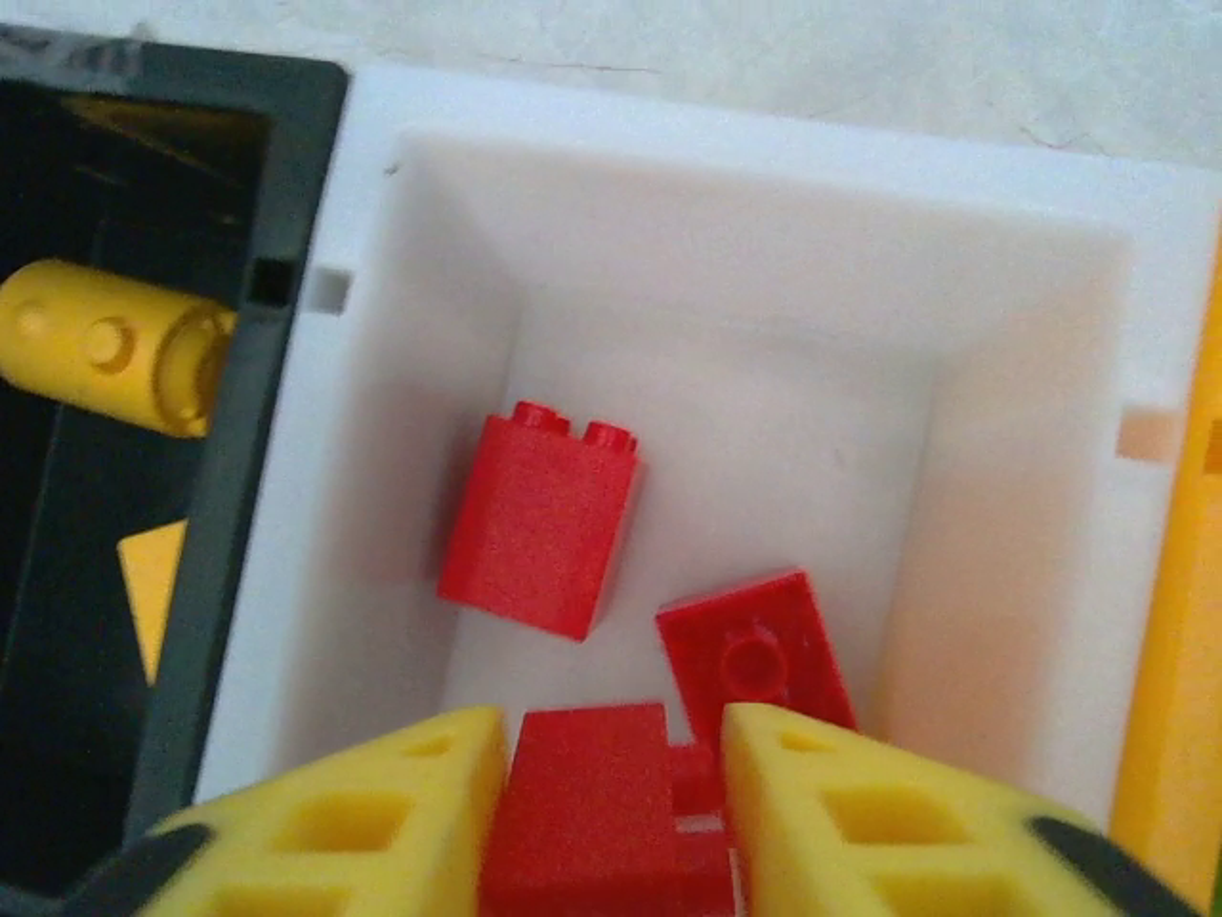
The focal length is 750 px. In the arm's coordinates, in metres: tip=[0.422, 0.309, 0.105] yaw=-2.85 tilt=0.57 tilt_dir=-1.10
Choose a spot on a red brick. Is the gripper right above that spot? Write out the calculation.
Red brick: pixel (594, 805)
Where the gripper would land: (614, 744)
Error right in the image ≈ -0.001 m
Error up in the image ≈ -0.005 m
Image right, in the arm's axes = (cos(yaw), sin(yaw)) = (cos(-2.85), sin(-2.85)) = (-0.958, -0.287)
Image up, in the arm's axes = (-sin(yaw), cos(yaw)) = (0.287, -0.958)
Move = error right × image right + error up × image up = -0.001 × (-0.958, -0.287) + (-0.005) × (0.287, -0.958) = (0.000, 0.005) m
Target = tip + move = (0.422, 0.309) + (0.000, 0.005) = (0.422, 0.314) m
Distance to move = √(0.000² + 0.005²) = 0.005 m
Lined up (within 0.02 m)? 0.005 < 0.02, so yes
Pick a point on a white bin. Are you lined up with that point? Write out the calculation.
White bin: pixel (764, 251)
Where the gripper would land: (614, 744)
Error right in the image ≈ 0.023 m
Error up in the image ≈ 0.074 m
Image right, in the arm's axes = (cos(yaw), sin(yaw)) = (cos(-2.85), sin(-2.85)) = (-0.958, -0.287)
Image up, in the arm's axes = (-sin(yaw), cos(yaw)) = (0.287, -0.958)
Move = error right × image right + error up × image up = 0.023 × (-0.958, -0.287) + 0.074 × (0.287, -0.958) = (-0.001, -0.077) m
Target = tip + move = (0.422, 0.309) + (-0.001, -0.077) = (0.421, 0.232) m
Distance to move = √((-0.001)² + (-0.077)²) = 0.077 m
Lined up (within 0.02 m)? 0.077 ≥ 0.02, so no
